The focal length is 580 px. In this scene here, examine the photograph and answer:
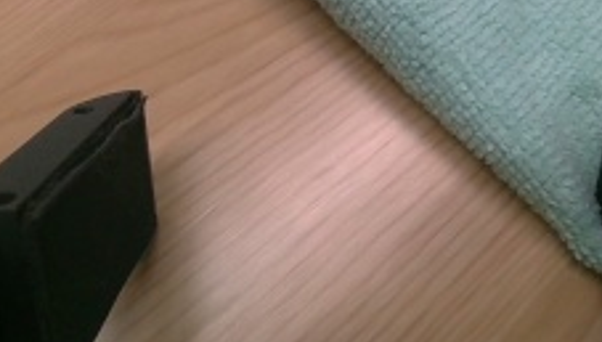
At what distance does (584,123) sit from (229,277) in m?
0.066

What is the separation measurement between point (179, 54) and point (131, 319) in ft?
0.169

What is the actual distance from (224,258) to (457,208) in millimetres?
42

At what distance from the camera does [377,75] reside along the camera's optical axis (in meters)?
0.113

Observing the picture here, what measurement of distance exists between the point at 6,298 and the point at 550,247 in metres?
0.081

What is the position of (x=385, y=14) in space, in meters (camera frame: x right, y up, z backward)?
(0.016, 0.029, -0.105)

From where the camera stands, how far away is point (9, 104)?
115 mm

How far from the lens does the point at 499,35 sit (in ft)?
0.319

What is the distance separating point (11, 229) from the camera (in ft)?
0.206

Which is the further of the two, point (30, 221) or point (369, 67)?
point (369, 67)

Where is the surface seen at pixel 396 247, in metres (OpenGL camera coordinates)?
(0.017, -0.013, -0.102)

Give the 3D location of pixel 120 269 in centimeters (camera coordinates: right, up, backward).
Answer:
(-2.5, -1.3, -8.2)

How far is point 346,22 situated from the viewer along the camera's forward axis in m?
0.114

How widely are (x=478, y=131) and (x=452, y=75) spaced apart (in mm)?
10

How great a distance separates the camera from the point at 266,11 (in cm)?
11.9

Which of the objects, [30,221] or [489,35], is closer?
[30,221]

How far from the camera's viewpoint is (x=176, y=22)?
11.9 centimetres

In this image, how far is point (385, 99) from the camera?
0.111 m

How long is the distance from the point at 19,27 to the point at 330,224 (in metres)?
0.076

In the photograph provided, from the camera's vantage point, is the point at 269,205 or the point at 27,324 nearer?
the point at 27,324

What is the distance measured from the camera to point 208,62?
0.381ft
